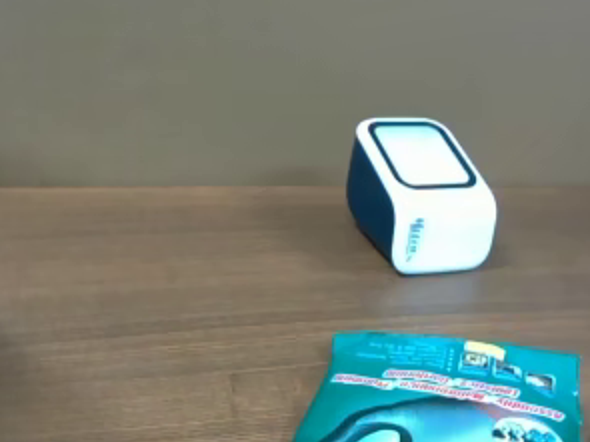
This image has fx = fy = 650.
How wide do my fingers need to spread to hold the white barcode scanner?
12.0cm, roughly.
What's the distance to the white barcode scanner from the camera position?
Depth: 48.6cm.
